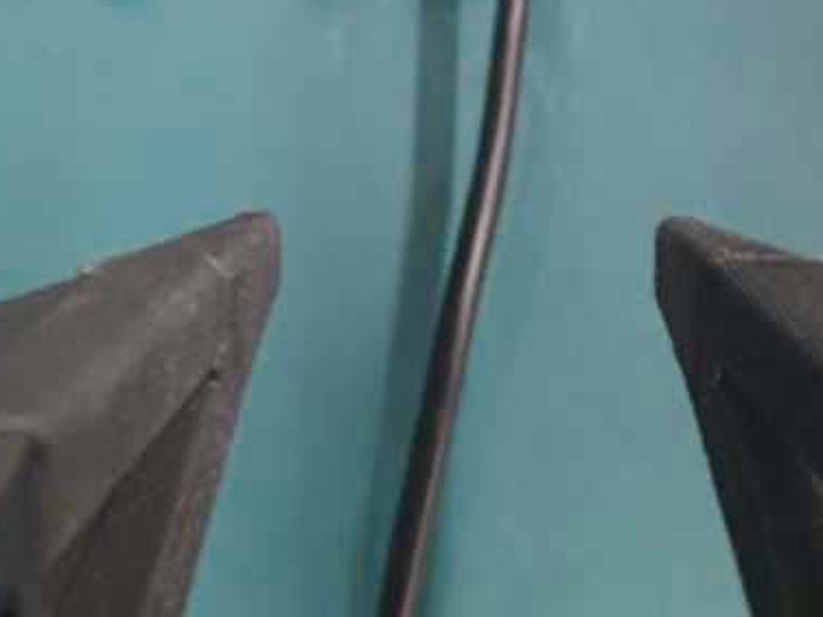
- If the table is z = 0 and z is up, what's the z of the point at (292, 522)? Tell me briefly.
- It's 0.0 cm up.
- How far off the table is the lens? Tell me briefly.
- The camera is at 19.6 cm.
